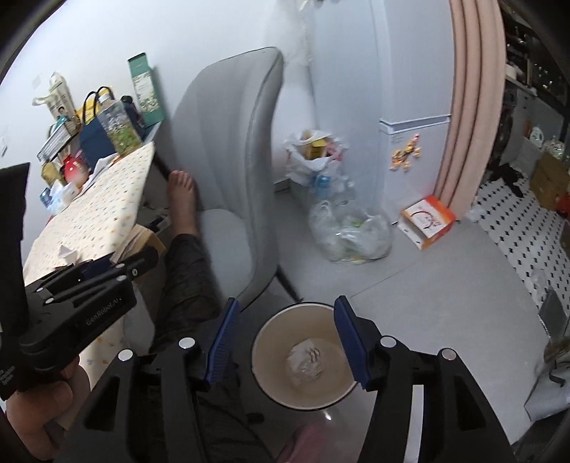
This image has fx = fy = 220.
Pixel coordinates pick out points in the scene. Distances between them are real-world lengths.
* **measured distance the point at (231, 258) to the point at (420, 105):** 0.854 meters
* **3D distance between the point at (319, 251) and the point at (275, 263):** 0.532 meters
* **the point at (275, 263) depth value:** 0.560 meters
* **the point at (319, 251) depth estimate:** 1.057 meters
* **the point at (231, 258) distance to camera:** 0.567 meters
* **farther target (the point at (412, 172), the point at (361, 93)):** The point at (412, 172)
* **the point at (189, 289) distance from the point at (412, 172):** 0.953 meters
